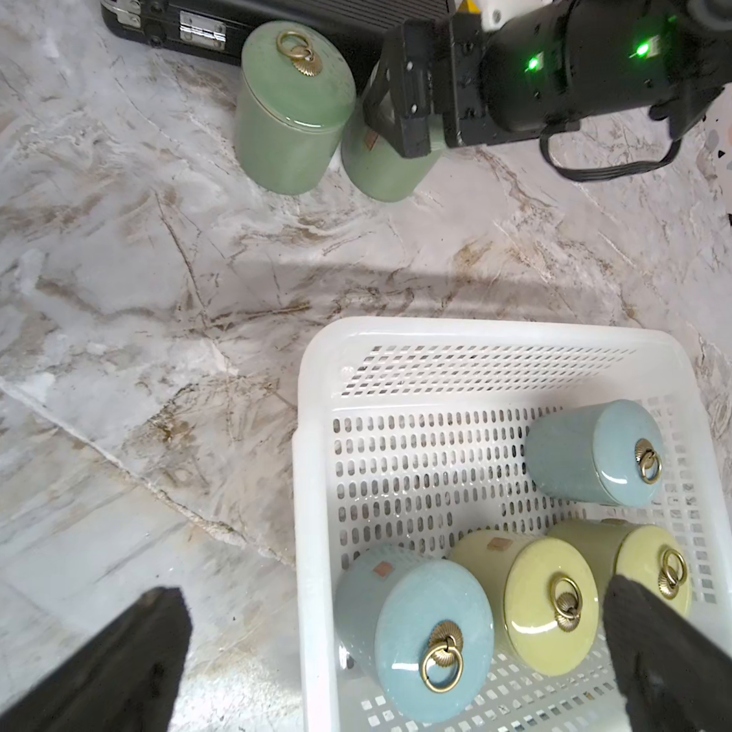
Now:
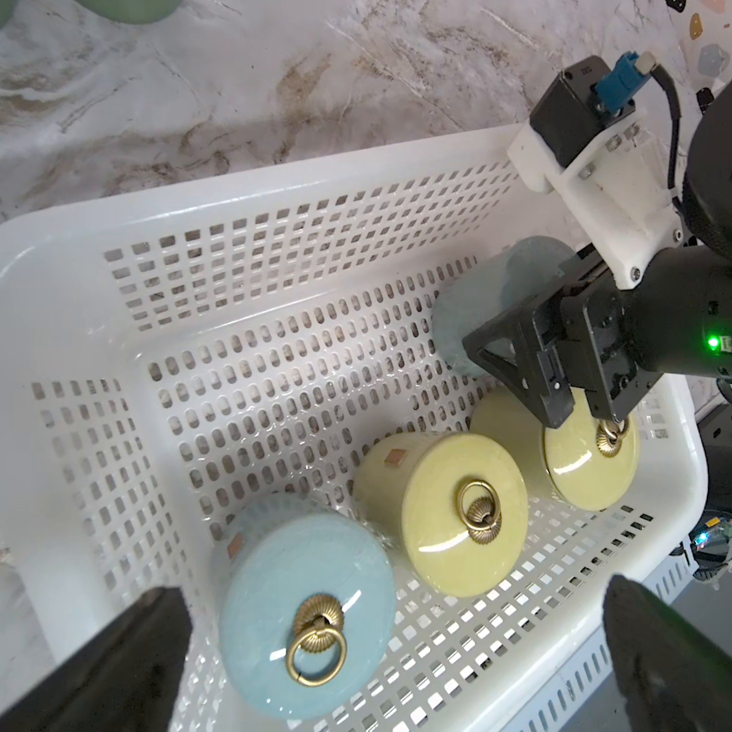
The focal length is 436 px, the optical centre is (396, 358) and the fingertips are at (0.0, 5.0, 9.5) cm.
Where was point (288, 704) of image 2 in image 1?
[418, 703]
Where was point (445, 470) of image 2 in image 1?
[544, 561]
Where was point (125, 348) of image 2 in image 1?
[331, 404]
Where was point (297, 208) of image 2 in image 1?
[481, 347]
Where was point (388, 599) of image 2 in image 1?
[491, 649]
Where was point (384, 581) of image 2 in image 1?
[489, 634]
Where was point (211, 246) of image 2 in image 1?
[422, 356]
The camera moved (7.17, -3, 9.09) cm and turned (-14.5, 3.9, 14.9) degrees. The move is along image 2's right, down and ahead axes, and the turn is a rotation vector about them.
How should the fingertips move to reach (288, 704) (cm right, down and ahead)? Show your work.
In image 1: (418, 703)
Lens distortion: small
Corrected for the turn = (418, 703) rotated by (14.5, -3.9, -14.9) degrees = (450, 540)
Parallax in y = 540 - 704 = -164 px
Pixels from centre = 540 - 358 = 182 px
Depth = (focal length × move down - pixels from centre × move ahead) / parallax = (436 × (-3) - 182 × 9.09) / (-164) = (-1308 - 1654.38) / (-164) = -2962.38 / (-164) = 18.1 cm
Right of the camera ≈ -4.4 cm
Down from the camera ≈ 13.4 cm
Offset = (right, down, depth) - fingertips = (-4.4, 13.4, 18.1) - (0.0, 5.0, 9.5) = (-4.4, 8.4, 8.6) cm
Between the fingers? no
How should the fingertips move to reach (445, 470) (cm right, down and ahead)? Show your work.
In image 1: (544, 561)
Lens distortion: small
Corrected for the turn = (544, 561) rotated by (14.5, -3.9, -14.9) degrees = (532, 401)
Parallax in x = 532 - 445 = 87 px
Pixels from centre = 532 - 396 = 136 px
Depth = (focal length × move right - pixels from centre × move ahead) / parallax = (436 × 7.17 - 136 × 9.09) / 87 = (3126.12 - 1236.24) / 87 = 1889.88 / 87 = 21.7 cm
Right of the camera ≈ 2.4 cm
Down from the camera ≈ 5.2 cm
Offset = (right, down, depth) - fingertips = (2.4, 5.2, 21.7) - (0.0, 5.0, 9.5) = (2.4, 0.2, 12.2) cm
Between the fingers? no
